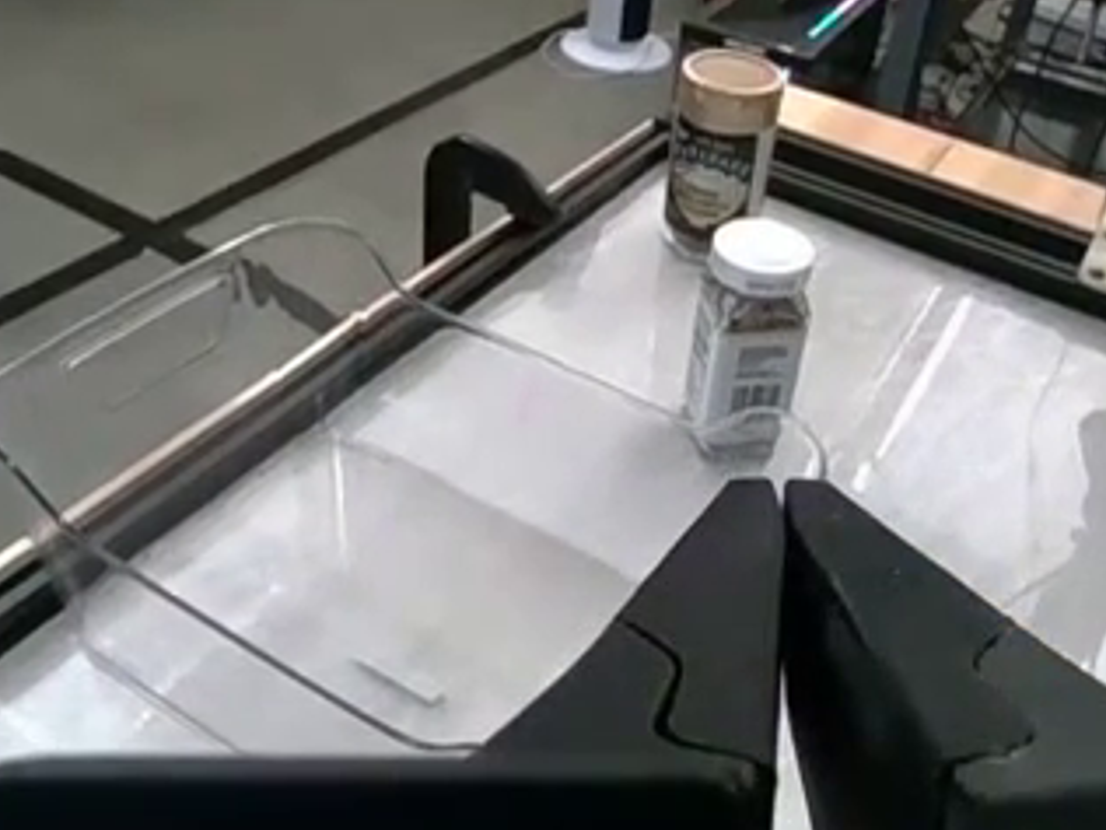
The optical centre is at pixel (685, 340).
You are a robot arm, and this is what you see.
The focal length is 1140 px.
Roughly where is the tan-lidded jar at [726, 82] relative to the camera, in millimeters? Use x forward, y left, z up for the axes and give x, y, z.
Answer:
636, -24, 144
